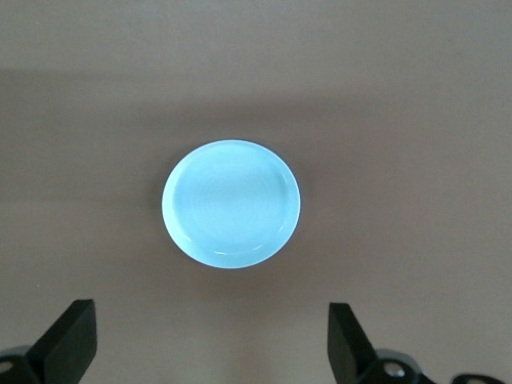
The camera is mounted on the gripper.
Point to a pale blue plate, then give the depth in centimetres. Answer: (x=231, y=204), 54.1 cm
